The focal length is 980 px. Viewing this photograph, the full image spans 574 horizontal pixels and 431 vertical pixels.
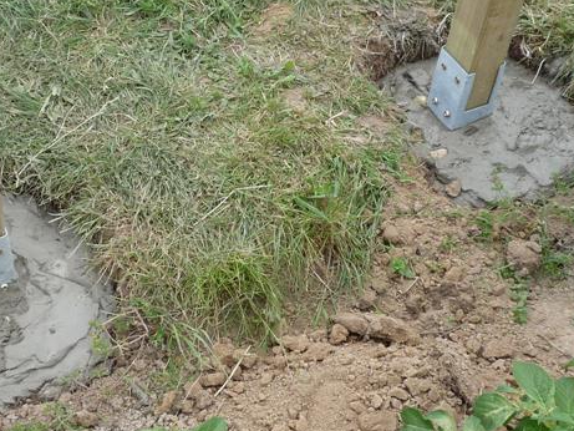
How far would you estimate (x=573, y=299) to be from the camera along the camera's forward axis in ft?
8.97

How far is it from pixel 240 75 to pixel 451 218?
2.70 feet

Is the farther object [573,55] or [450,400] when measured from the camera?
[573,55]

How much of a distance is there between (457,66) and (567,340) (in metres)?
0.93

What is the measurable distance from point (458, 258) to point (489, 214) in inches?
8.0

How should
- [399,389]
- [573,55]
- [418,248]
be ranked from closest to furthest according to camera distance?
[399,389]
[418,248]
[573,55]

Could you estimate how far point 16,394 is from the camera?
2463 millimetres

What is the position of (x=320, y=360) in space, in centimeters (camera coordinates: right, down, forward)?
(8, 37, 249)

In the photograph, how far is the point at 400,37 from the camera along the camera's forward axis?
132 inches

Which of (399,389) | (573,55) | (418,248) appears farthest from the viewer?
(573,55)

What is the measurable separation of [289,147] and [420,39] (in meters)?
0.73

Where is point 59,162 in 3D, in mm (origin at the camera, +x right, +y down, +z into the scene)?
(-674, -156, 2896)

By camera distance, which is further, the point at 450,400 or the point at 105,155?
the point at 105,155

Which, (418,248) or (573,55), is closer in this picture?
(418,248)

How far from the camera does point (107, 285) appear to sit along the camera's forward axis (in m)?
2.68

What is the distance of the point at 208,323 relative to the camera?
8.52ft

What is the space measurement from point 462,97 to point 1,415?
165 cm

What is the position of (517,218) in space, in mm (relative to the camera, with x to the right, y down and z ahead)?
(677, 9, 2906)

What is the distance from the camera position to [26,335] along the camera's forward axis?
2.56 metres

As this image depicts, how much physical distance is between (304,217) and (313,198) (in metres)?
0.09

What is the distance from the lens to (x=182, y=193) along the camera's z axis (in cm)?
282

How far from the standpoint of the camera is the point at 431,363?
2435 millimetres

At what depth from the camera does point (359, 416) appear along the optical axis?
7.42ft
